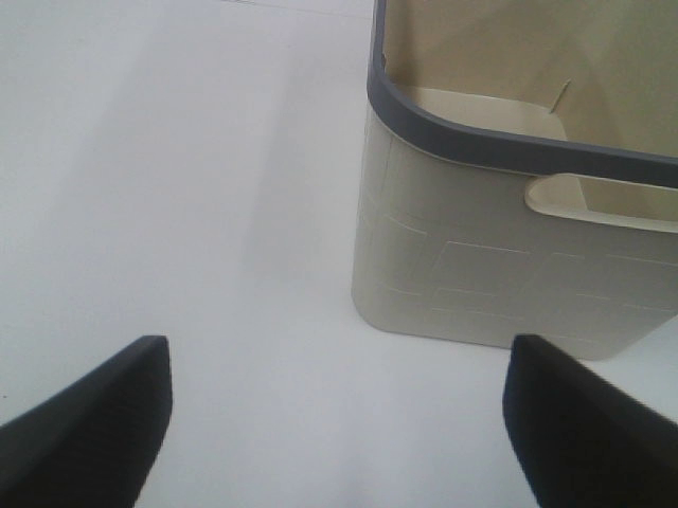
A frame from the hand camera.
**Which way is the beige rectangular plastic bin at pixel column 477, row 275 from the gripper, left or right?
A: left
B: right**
B

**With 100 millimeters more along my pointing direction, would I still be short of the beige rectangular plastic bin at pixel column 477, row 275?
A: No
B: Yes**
B

